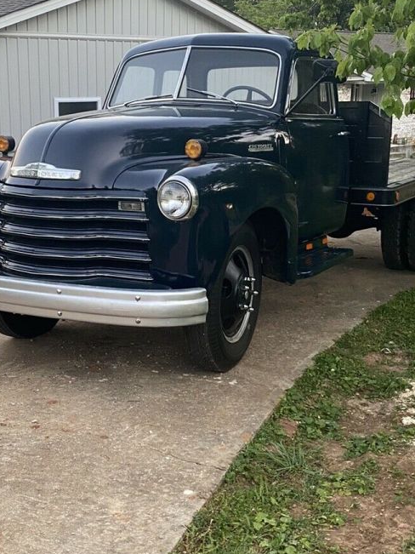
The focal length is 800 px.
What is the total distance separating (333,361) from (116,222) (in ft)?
6.63

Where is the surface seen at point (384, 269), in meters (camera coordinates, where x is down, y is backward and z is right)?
(-0.09, -9.25, 2.04)

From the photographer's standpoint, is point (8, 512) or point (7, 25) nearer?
point (8, 512)

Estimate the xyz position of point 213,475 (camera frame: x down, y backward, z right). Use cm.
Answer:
(103, -416, 3)

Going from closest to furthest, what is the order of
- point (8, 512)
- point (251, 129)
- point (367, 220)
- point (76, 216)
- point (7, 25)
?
point (8, 512) → point (76, 216) → point (251, 129) → point (367, 220) → point (7, 25)

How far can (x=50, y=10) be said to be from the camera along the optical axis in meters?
11.5

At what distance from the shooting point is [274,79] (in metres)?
6.32

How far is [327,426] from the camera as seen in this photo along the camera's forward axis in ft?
15.9

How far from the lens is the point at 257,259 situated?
561 centimetres

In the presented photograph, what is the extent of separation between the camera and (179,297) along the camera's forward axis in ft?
15.2

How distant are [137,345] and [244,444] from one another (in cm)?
179

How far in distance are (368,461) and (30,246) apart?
245cm

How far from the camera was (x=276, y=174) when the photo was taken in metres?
5.61

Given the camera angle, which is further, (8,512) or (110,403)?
(110,403)

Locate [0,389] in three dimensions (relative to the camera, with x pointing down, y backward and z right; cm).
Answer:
(75, -527, -139)

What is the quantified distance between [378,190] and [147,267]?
3.27m

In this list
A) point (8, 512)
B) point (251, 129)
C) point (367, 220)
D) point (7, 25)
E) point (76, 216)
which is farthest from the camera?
point (7, 25)

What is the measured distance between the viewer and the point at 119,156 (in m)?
5.00

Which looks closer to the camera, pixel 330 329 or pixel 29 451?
pixel 29 451

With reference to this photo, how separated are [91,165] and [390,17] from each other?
2684 millimetres

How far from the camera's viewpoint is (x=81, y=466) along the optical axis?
165 inches

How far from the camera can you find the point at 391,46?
26.9m

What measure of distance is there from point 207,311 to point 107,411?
2.89 ft
